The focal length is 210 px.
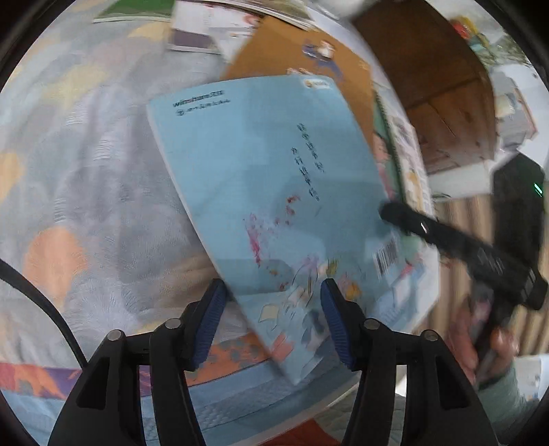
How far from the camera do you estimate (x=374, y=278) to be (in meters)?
0.163

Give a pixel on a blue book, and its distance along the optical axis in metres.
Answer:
[275, 192], 0.119 metres

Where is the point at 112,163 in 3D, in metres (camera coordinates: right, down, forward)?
(-0.088, -0.036, 0.088)

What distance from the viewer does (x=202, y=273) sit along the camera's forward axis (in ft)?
0.355

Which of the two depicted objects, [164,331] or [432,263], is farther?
[432,263]

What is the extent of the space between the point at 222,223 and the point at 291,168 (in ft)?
0.175

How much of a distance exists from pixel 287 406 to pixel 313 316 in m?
0.081

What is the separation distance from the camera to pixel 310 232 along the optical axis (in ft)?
0.426

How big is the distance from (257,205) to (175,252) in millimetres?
51

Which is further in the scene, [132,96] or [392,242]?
[392,242]

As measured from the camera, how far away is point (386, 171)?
0.635 feet

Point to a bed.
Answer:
(86, 178)

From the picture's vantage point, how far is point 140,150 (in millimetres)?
96

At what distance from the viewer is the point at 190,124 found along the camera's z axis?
9.5 centimetres

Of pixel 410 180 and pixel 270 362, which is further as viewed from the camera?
pixel 410 180

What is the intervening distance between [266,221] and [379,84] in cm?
35.2

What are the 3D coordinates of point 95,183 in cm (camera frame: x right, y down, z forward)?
(-9.6, -2.5, 8.3)

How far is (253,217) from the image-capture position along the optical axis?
4.42 inches

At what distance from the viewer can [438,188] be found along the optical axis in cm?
118.3
